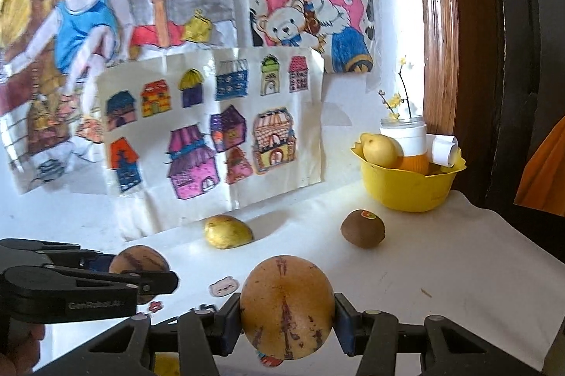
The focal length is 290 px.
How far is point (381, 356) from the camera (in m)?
0.067
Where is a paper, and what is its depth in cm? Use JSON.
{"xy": [207, 133], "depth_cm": 40.3}
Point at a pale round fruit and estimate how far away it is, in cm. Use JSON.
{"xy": [288, 298], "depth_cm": 11.0}
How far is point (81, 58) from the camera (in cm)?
25.6
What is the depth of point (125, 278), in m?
0.165
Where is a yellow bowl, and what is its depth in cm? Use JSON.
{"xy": [404, 191], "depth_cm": 44.2}
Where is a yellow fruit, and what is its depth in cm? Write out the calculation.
Pixel: (225, 231)
Edges: (204, 235), (248, 227)
Size in pixels = sqrt((248 - 204)^2 + (235 - 227)^2) = 45 px
Actual size ≈ 6.8 cm
Distance from the camera = focal length * actual size / size in pixels = 290 * 6.8 / 45 = 43.8 cm
